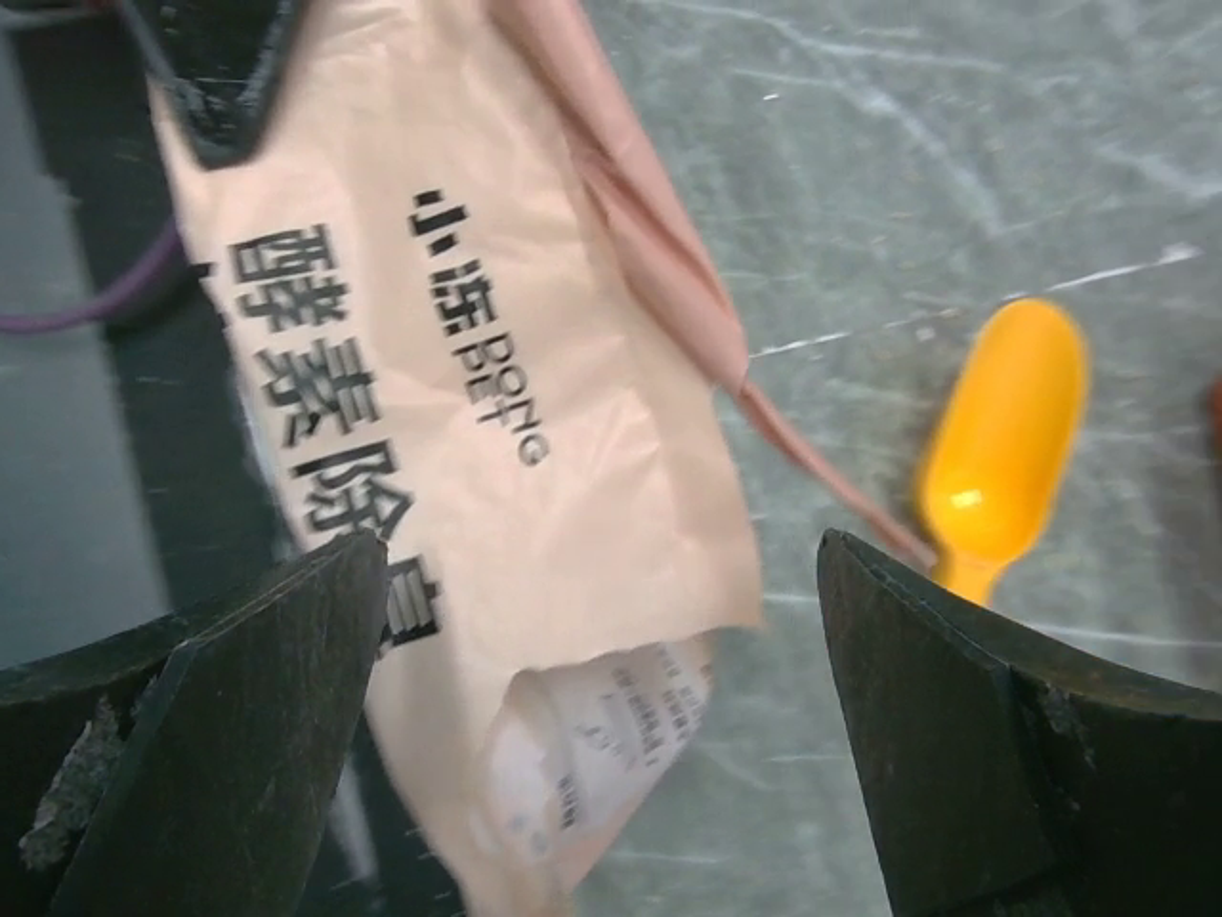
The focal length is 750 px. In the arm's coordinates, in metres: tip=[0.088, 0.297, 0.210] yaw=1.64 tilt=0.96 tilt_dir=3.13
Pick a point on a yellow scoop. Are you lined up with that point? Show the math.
Yellow scoop: pixel (1003, 440)
Spot straight below the gripper: (588, 542)
Offset right in the picture ≈ 0.200 m
Offset up in the picture ≈ 0.042 m
Picture right, in the arm's axes = (cos(yaw), sin(yaw)) = (cos(1.64), sin(1.64)) = (-0.069, 0.998)
Picture up, in the arm's axes = (-sin(yaw), cos(yaw)) = (-0.998, -0.069)
Move = offset right · picture right + offset up · picture up = 0.200 · (-0.069, 0.998) + 0.042 · (-0.998, -0.069) = (-0.056, 0.197) m
Target = tip + move = (0.088, 0.297) + (-0.056, 0.197) = (0.032, 0.494) m
Length of the move = √((-0.056)² + 0.197²) = 0.205 m
Lined up (within 0.02 m)? 0.205 ≥ 0.02, so no
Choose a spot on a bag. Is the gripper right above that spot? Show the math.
Bag: pixel (464, 285)
Spot straight below the gripper: (588, 542)
Offset right in the picture ≈ -0.030 m
Offset up in the picture ≈ 0.061 m
Picture right, in the arm's axes = (cos(yaw), sin(yaw)) = (cos(1.64), sin(1.64)) = (-0.069, 0.998)
Picture up, in the arm's axes = (-sin(yaw), cos(yaw)) = (-0.998, -0.069)
Move = offset right · picture right + offset up · picture up = -0.030 · (-0.069, 0.998) + 0.061 · (-0.998, -0.069) = (-0.059, -0.034) m
Target = tip + move = (0.088, 0.297) + (-0.059, -0.034) = (0.029, 0.263) m
Length of the move = √((-0.059)² + (-0.034)²) = 0.068 m
Lined up (within 0.02 m)? 0.068 ≥ 0.02, so no
